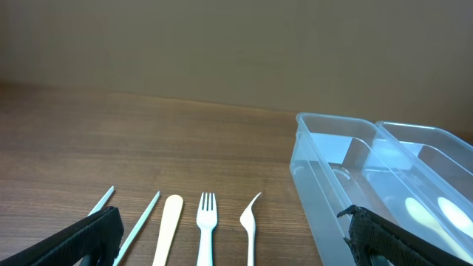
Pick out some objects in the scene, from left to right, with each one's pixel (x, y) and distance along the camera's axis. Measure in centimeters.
1. white plastic fork: [207, 217], 30.2 cm
2. white plastic spoon: [247, 220], 30.8 cm
3. clear plastic bin: [337, 163], 43.9 cm
4. white plastic spoon: [414, 207], 31.4 cm
5. clear plastic bin: [448, 159], 39.1 cm

